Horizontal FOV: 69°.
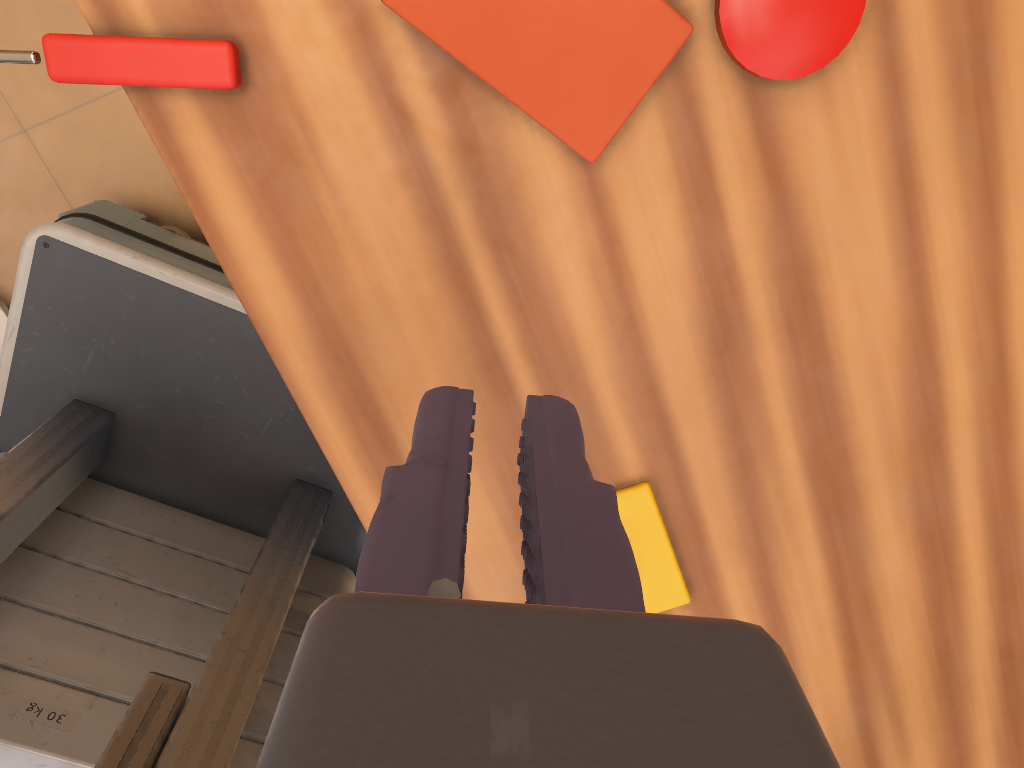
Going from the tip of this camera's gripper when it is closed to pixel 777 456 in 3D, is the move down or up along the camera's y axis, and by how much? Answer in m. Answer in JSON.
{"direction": "down", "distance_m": 0.036}

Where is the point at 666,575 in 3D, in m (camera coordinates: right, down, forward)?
(0.101, 0.125, 0.491)

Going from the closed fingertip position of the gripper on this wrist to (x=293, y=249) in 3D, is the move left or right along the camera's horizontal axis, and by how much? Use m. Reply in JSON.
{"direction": "left", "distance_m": 0.115}

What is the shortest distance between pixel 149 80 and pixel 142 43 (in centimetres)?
1.6

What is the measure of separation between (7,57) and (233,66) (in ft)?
0.353

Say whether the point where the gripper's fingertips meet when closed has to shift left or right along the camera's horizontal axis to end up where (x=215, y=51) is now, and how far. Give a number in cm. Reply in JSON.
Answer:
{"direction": "left", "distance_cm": 13.7}

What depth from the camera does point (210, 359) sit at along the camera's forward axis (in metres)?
0.964

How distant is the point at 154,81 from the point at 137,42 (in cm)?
1.8

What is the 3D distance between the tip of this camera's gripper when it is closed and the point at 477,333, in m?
0.264

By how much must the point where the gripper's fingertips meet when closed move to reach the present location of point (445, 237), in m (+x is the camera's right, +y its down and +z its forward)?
(-0.033, -0.089, 0.239)

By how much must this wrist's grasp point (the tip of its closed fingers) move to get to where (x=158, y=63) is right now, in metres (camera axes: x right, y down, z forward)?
(-0.165, -0.162, 0.190)

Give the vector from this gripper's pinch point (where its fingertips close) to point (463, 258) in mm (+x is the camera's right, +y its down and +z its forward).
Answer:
(-23, -78, 244)

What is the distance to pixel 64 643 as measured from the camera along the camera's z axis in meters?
0.795

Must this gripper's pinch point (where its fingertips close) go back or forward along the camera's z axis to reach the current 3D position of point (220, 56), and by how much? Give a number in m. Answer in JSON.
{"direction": "forward", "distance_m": 0.189}

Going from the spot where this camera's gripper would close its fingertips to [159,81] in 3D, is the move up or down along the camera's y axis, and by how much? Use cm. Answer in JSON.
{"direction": "up", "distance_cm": 15.5}

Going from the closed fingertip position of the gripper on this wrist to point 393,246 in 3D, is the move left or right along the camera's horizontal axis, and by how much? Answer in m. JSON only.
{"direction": "left", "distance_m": 0.061}

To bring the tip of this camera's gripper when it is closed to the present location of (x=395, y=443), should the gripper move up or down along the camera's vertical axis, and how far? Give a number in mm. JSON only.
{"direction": "down", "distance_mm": 27}

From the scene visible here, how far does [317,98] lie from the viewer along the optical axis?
37.8 centimetres

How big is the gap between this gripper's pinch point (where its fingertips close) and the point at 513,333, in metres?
0.264

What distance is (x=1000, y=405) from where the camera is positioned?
45.3 centimetres
